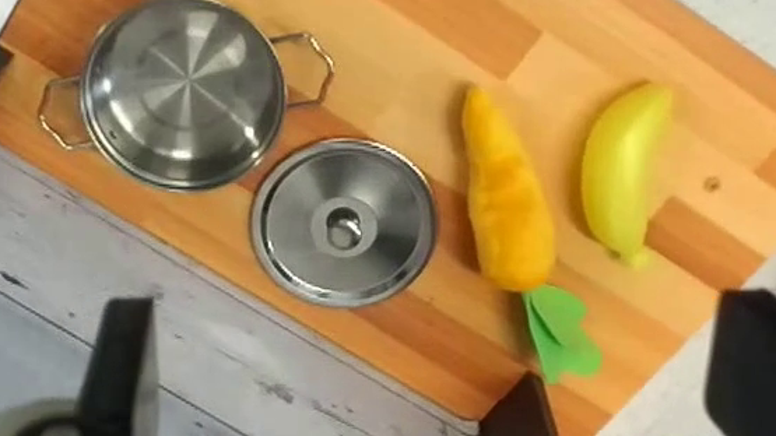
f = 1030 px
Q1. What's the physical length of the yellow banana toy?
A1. 85 mm

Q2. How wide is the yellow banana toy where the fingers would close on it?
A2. 38 mm

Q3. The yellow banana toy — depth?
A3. 498 mm

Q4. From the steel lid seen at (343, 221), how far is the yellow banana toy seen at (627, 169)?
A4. 143 mm

